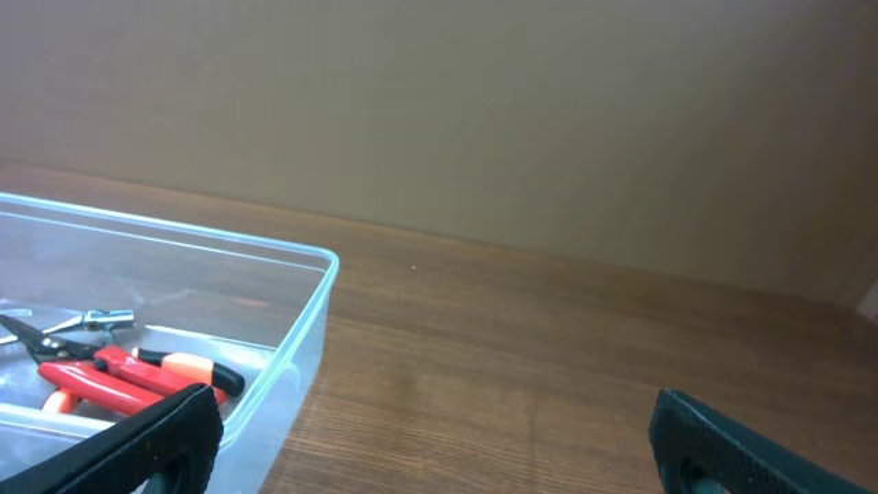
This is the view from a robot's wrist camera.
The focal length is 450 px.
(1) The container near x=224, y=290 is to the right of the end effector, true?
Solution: No
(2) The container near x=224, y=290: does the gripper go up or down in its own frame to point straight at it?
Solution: Down
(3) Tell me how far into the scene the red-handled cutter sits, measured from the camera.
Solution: 28.4cm
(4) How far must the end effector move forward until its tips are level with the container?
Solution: 24.2cm
